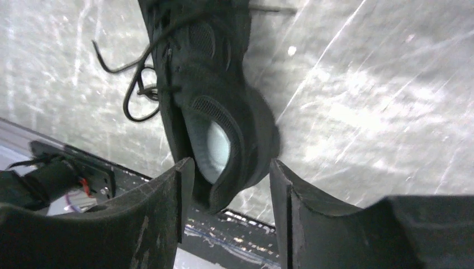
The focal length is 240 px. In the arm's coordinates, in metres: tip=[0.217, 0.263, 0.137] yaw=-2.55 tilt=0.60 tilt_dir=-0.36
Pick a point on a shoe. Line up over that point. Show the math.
Shoe: pixel (221, 129)
Where the gripper would land: (281, 107)
Offset right in the picture ≈ -0.028 m
Offset up in the picture ≈ 0.003 m
Picture right, in the arm's axes = (cos(yaw), sin(yaw)) = (cos(-2.55), sin(-2.55)) = (-0.830, -0.558)
Picture up, in the arm's axes = (-sin(yaw), cos(yaw)) = (0.558, -0.830)
Move = offset right · picture right + offset up · picture up = -0.028 · (-0.830, -0.558) + 0.003 · (0.558, -0.830) = (0.025, 0.013) m
Target = tip + move = (0.217, 0.263) + (0.025, 0.013) = (0.242, 0.276) m
Distance to move = √(0.025² + 0.013²) = 0.028 m
Already lined up (within 0.02 m)? 0.028 ≥ 0.02, so no
